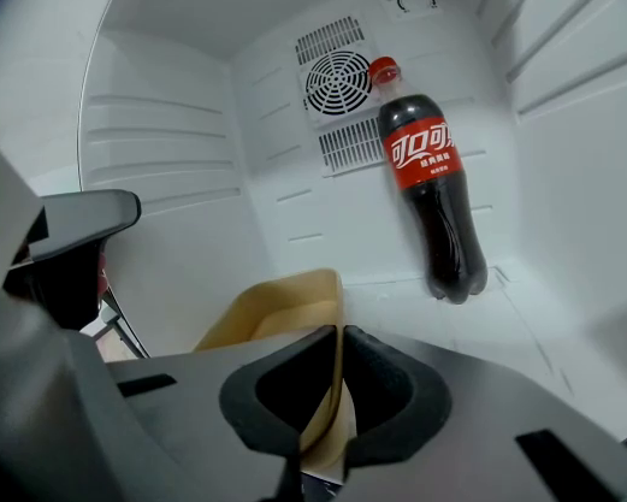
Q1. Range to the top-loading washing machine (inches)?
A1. no top-loading washing machine visible

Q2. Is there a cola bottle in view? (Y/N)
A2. Y

